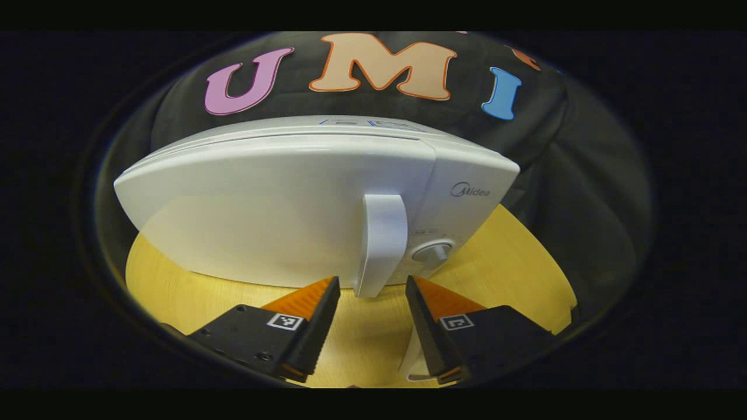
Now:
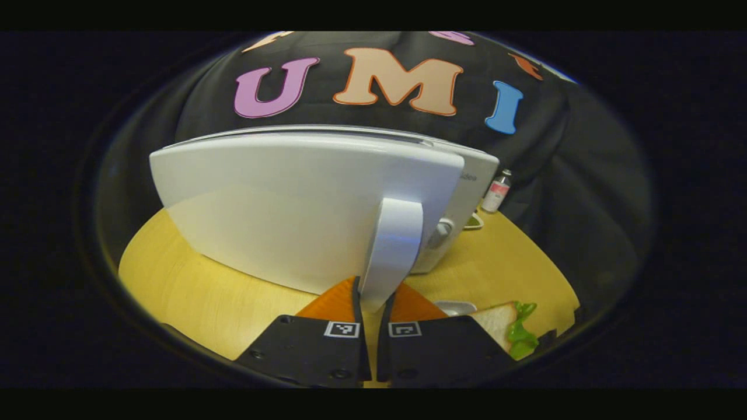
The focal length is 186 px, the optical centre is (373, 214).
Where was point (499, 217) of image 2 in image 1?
[498, 210]
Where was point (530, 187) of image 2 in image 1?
[527, 173]
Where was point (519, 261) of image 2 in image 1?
[518, 261]
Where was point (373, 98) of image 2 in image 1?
[355, 83]
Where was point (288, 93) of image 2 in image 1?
[259, 86]
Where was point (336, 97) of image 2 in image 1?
[312, 84]
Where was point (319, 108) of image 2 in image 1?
[294, 98]
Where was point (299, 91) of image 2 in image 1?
[271, 83]
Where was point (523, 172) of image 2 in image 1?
[520, 159]
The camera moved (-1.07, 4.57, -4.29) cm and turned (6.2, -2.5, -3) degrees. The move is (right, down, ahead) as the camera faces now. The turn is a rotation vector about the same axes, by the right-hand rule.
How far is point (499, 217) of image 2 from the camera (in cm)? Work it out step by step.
Same point in image 1: (498, 210)
Lens distortion: too large to triangulate
Estimated depth ≈ 53.0 cm
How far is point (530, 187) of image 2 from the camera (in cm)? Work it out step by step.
Same point in image 1: (527, 173)
Lens distortion: too large to triangulate
Estimated depth ≈ 62.4 cm
